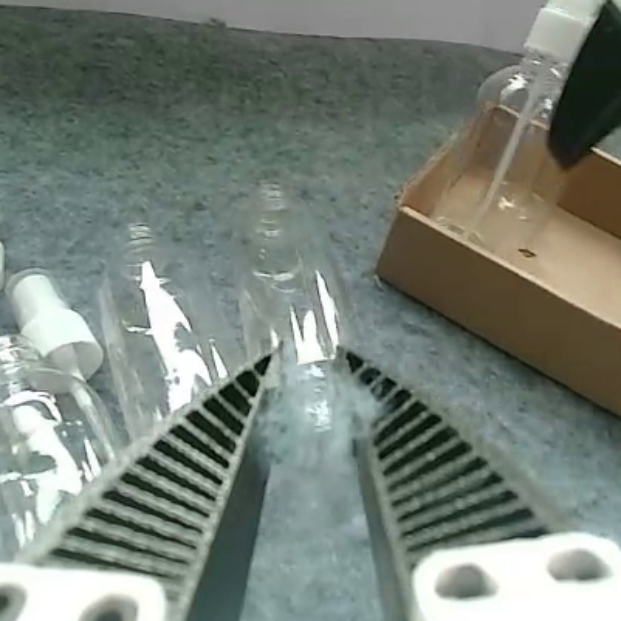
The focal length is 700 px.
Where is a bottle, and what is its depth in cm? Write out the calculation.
Position in the image: (171, 343)
Opposite edges: (105, 340), (217, 306)
Size in the image = sqrt((217 - 105)^2 + (340 - 306)^2) = 117 px
Actual size ≈ 4.6 cm
Depth = focal length * actual size / size in the image = 700 * 4.6 / 117 = 27.5 cm
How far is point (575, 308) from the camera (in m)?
0.282
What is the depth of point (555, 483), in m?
0.266
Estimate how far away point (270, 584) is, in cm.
20.7
